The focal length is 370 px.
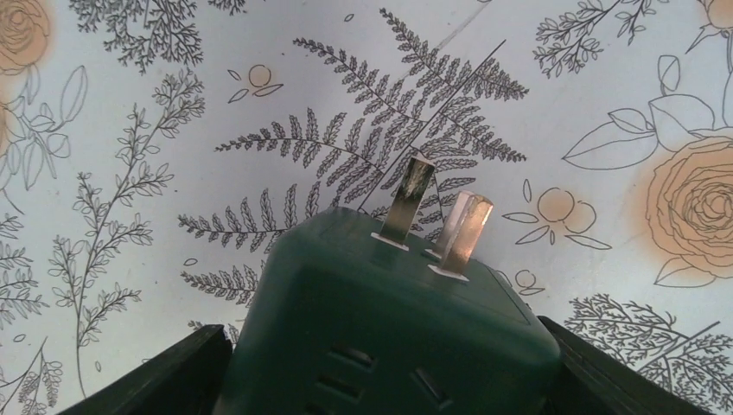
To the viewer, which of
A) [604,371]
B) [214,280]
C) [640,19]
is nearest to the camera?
[604,371]

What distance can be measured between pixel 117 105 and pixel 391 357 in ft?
0.405

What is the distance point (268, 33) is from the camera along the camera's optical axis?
116mm

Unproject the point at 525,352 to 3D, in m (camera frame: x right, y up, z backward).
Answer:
(0.030, -0.027, -0.071)

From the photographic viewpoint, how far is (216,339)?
0.095 m

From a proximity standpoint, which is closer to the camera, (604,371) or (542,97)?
(604,371)

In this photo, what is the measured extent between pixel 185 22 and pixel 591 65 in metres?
0.126

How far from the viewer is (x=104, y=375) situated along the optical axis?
0.139 m

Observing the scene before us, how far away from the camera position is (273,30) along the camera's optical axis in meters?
0.116

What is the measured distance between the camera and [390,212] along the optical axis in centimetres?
9.8

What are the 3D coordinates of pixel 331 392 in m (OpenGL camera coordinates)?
(-0.007, -0.036, -0.074)

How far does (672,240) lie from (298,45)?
0.127 metres

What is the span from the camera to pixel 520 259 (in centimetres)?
11.4

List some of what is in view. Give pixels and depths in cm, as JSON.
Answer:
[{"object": "dark green cube plug", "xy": [389, 320], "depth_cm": 7.0}]

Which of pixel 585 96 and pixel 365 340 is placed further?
pixel 585 96

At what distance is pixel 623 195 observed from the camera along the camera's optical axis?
0.108 m

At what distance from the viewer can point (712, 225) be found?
4.18 inches

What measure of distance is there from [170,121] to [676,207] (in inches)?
6.28
